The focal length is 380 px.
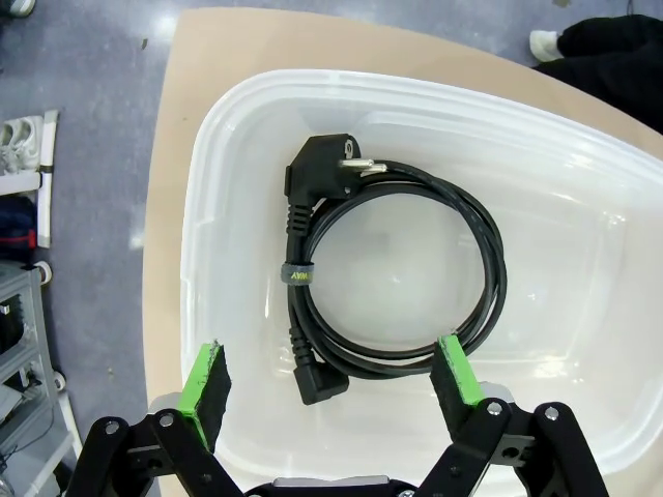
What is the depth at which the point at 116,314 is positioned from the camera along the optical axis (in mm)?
1220

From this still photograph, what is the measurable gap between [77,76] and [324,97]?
4.567ft

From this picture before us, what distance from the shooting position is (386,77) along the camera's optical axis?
13.1 cm

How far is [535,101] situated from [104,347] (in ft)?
5.016

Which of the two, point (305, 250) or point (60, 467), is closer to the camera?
point (305, 250)

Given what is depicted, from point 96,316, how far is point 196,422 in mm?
1422

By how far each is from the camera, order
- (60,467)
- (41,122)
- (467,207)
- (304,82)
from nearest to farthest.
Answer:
(304,82), (467,207), (41,122), (60,467)

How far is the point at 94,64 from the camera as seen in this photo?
101.9cm

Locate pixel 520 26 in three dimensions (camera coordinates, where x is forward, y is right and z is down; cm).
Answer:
(98.2, 64.1, -76.8)

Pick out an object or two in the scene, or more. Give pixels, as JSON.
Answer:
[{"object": "coiled cable", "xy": [487, 237]}]

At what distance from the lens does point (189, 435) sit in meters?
0.087

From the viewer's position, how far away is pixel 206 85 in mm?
238

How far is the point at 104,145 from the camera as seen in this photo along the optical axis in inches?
42.75

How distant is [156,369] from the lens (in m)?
0.288

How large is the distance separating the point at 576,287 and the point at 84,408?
1.818 meters

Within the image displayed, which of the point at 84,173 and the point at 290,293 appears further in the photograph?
the point at 84,173

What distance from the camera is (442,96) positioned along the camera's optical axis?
13.5 centimetres

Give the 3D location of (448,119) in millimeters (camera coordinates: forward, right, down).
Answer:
(155, 53, -60)
